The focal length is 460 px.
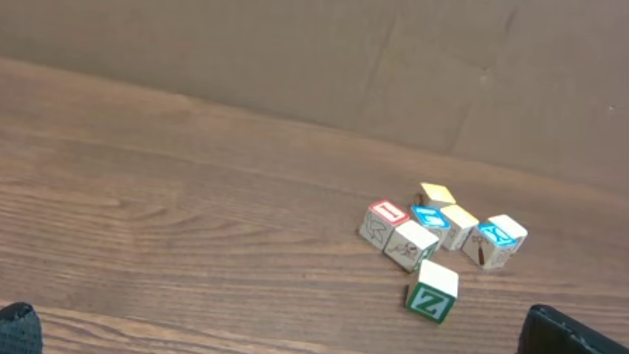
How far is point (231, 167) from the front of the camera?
0.471 m

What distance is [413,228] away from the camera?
41.6 centimetres

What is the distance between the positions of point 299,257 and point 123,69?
372mm

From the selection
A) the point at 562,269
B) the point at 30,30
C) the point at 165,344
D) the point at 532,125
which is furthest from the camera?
the point at 532,125

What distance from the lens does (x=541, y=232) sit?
0.549 meters

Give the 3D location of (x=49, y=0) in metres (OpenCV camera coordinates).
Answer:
(-0.325, -0.217, 0.527)

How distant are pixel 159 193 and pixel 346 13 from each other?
1.076 feet

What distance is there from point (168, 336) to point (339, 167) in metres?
0.309

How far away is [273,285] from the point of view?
346mm

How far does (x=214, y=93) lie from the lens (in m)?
0.604

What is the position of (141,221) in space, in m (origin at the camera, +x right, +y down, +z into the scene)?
(-0.140, 0.036, 0.359)

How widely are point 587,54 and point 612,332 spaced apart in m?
0.370

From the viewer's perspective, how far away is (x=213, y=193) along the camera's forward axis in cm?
42.4

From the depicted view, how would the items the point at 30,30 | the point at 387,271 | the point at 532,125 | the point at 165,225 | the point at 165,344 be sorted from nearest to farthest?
the point at 165,344, the point at 165,225, the point at 387,271, the point at 30,30, the point at 532,125

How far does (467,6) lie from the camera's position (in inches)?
22.75

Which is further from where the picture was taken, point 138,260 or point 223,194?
point 223,194

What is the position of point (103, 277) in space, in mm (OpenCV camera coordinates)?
(-145, 69, 302)

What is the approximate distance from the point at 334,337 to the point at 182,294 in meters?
0.110

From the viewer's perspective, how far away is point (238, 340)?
0.965 ft

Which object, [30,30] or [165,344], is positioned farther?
[30,30]

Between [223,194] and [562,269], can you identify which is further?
[562,269]

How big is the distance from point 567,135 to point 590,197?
95 mm

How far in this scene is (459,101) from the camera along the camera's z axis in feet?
2.105
